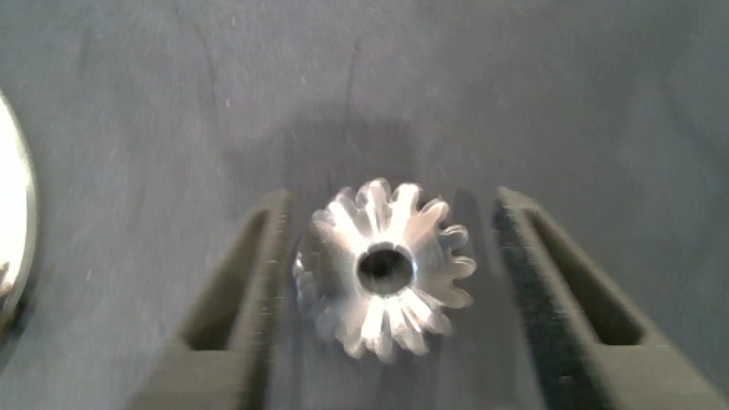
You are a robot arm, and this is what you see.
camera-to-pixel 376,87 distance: 161 millimeters
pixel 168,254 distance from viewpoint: 161 millimeters
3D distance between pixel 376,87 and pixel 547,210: 69 millimeters
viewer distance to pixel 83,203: 158 millimeters
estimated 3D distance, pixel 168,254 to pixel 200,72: 62 millimeters
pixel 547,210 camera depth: 157 millimeters
